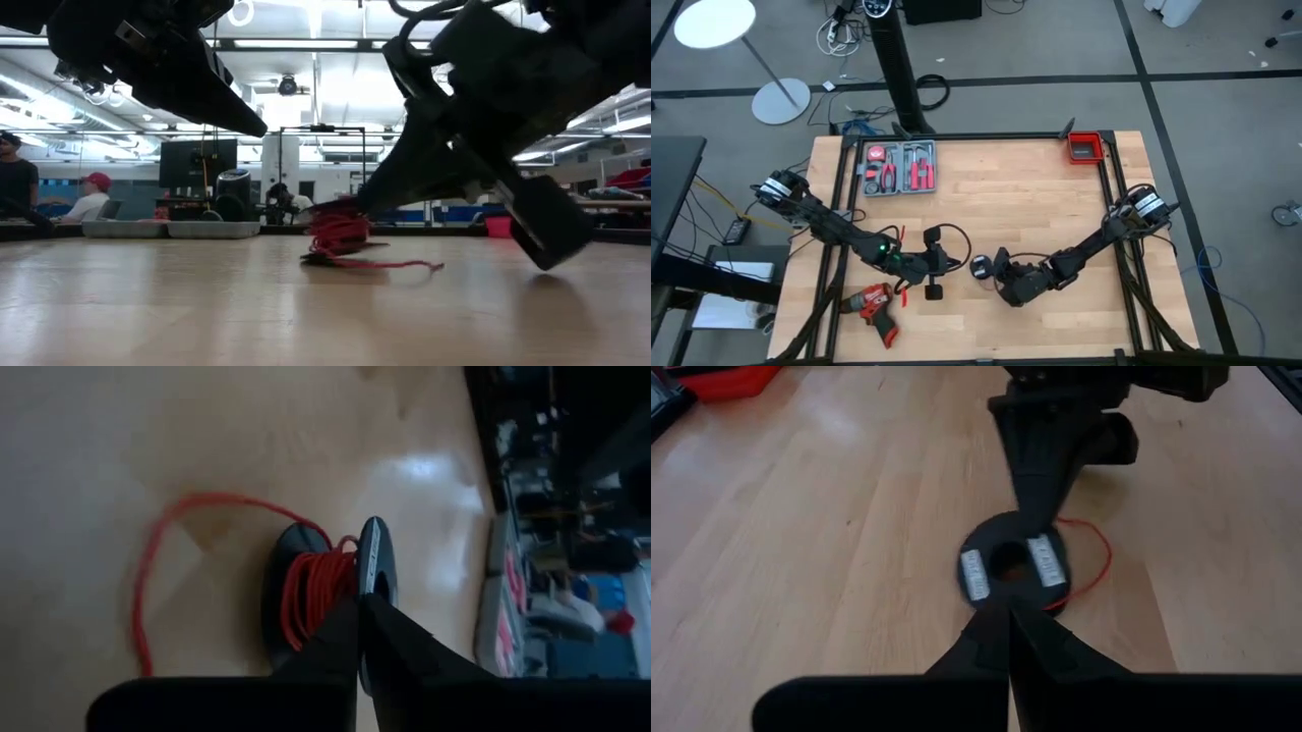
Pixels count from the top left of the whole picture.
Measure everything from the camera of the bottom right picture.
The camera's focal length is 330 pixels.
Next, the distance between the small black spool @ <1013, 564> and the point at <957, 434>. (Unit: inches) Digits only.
7.7
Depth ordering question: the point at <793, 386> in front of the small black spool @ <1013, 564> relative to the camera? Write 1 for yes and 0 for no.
0
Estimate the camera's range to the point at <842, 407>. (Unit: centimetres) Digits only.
41.5
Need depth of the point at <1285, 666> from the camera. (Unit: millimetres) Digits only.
179
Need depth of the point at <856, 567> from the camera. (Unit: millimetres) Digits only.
260
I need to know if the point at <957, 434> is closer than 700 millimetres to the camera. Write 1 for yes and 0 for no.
1
